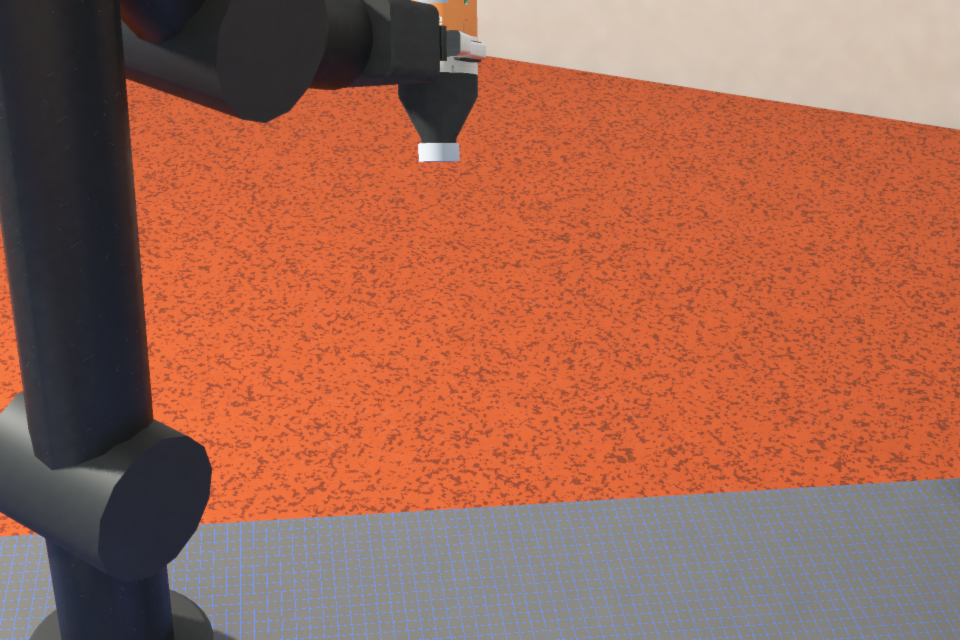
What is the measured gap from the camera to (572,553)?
1128 mm

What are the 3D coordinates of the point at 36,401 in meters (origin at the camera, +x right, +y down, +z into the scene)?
(-0.257, 0.047, 0.841)

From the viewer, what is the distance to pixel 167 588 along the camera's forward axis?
3.133 ft

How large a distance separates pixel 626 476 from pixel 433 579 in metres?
1.180

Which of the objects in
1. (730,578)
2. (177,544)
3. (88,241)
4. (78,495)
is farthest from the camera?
(730,578)

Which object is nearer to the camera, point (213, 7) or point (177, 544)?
point (213, 7)

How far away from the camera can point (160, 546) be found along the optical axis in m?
0.896

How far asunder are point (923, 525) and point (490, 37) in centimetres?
264.6

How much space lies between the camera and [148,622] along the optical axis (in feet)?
3.081

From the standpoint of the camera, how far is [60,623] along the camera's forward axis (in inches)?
37.12

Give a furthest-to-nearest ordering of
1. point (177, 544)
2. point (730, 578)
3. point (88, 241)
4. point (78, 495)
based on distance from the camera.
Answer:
point (730, 578), point (177, 544), point (78, 495), point (88, 241)

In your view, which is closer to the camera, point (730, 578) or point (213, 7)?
point (213, 7)

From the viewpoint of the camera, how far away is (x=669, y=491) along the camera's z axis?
87.40 inches

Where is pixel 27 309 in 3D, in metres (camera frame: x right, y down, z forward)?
(-0.251, -0.006, 0.806)

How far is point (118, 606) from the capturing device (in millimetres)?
917

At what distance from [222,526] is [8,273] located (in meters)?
0.382

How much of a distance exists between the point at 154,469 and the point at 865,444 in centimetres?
168.9

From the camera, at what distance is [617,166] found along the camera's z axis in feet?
10.387

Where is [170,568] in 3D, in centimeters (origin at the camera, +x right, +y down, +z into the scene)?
(-23.4, 18.8, 109.7)

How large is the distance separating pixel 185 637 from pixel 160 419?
4.514ft

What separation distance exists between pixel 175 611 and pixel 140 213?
1.998 m

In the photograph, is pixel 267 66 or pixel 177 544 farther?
pixel 177 544

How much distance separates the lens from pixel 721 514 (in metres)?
1.174
